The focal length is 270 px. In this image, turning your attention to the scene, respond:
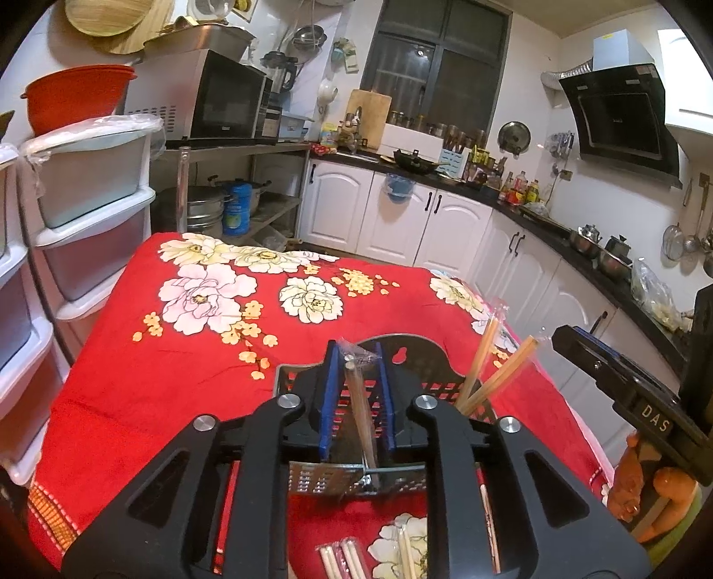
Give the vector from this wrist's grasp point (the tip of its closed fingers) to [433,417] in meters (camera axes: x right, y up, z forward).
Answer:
(0.022, -0.003, -0.061)

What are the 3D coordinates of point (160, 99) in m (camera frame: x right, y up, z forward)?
(-0.527, 0.498, 0.471)

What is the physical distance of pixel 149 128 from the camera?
1.221 ft

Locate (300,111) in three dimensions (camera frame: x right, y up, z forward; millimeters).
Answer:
(-391, 1220, 1632)

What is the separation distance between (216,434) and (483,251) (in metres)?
1.86

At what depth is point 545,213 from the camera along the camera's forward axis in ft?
5.19

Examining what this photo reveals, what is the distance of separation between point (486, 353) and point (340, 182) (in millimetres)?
1607

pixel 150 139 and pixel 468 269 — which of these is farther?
pixel 468 269

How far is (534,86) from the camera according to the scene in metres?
1.52

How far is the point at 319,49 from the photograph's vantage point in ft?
4.50

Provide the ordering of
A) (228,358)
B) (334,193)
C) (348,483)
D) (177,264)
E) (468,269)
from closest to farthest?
(348,483), (228,358), (177,264), (334,193), (468,269)

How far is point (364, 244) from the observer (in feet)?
6.05

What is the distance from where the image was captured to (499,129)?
5.861 feet

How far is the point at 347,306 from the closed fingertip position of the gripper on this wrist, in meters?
0.33

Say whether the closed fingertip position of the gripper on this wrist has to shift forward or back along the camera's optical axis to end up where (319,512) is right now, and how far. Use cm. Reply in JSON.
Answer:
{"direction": "forward", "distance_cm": 5.4}

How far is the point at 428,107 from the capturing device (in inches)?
74.16

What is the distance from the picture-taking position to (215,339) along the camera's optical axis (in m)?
0.34

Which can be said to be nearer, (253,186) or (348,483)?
(348,483)

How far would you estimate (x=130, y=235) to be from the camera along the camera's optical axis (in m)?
0.47

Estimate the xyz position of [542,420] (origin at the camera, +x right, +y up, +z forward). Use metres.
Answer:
(0.289, -0.210, 0.314)

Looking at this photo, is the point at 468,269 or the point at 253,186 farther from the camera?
the point at 468,269

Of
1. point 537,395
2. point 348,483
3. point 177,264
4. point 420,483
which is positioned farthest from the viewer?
point 177,264

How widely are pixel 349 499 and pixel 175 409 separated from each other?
203mm

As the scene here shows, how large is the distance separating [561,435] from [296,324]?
459 millimetres

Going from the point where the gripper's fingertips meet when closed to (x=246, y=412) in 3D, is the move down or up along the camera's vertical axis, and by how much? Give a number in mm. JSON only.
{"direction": "down", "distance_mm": 105}

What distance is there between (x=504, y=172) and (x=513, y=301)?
50.46 inches

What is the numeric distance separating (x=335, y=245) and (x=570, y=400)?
5.346 ft
